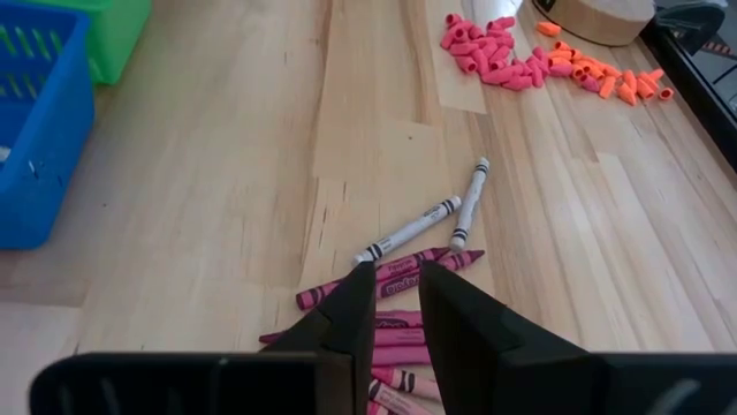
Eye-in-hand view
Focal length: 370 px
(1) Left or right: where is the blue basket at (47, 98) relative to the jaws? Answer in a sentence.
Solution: From the hand's current position, the blue basket at (47, 98) is to the left.
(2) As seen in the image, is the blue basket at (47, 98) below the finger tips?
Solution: No.
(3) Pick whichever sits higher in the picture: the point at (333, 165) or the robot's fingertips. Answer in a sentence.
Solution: The point at (333, 165) is higher in the picture.
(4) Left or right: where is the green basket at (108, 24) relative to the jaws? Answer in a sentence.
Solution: From the hand's current position, the green basket at (108, 24) is to the left.
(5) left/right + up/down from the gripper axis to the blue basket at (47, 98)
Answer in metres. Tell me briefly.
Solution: Move 0.138 m left and 0.046 m up.
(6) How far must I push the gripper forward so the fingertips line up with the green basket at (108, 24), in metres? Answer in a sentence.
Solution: Along the tool axis, the green basket at (108, 24) sits beyond the tool tip by 0.119 m.
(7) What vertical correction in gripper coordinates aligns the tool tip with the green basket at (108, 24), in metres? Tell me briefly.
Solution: Move the gripper 0.079 m up.
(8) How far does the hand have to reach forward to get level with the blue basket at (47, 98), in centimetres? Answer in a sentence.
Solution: The approach depth from the fingertips to the blue basket at (47, 98) is about 5.7 cm.
